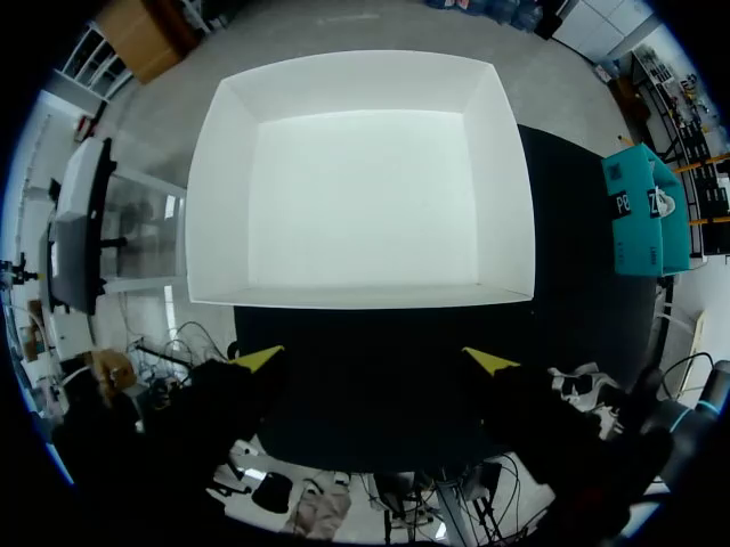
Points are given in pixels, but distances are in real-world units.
> Say how far the spot at [357, 304] is from the spot at [460, 344].
~217 mm
> Which one is more in the foreground, the spot at [354, 342] or the spot at [530, 206]?
the spot at [530, 206]
> Give the depth of the spot at [274, 155] relative to the camera.
~351 mm
> From this vantage point, how far off is the spot at [459, 86]?
~272 mm
> Is the spot at [460, 344] or the spot at [357, 304] the nearer one?
the spot at [357, 304]
